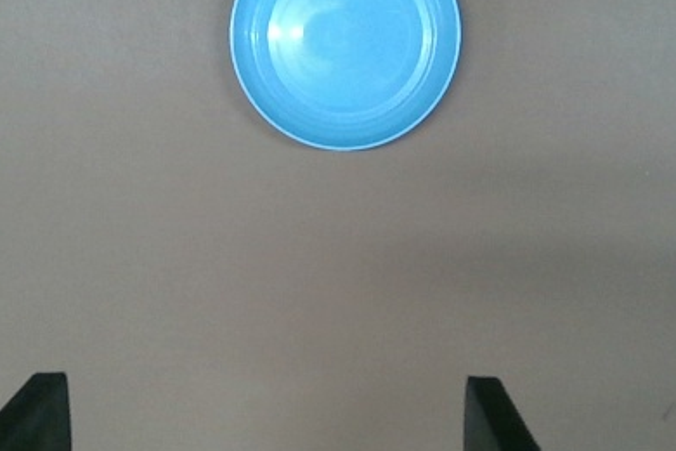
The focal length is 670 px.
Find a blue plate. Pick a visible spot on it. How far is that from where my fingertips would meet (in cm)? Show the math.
Where the fingertips would meet: pixel (266, 414), depth ~ 16.4 cm
Blue plate: pixel (347, 21), depth ~ 60.1 cm
Forward = object depth - fingertip depth = 60.1 - 16.4 = 43.7 cm
Right of the fingertips ~ 4.5 cm
Down from the fingertips ~ -18.6 cm
Distance = sqrt(forward**2 + right**2 + down**2) = sqrt(43.7**2 + 4.5**2 + (-18.6)**2) = 47.7 cm
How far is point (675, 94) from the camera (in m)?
0.607
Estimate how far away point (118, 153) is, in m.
0.625
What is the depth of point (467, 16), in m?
0.602
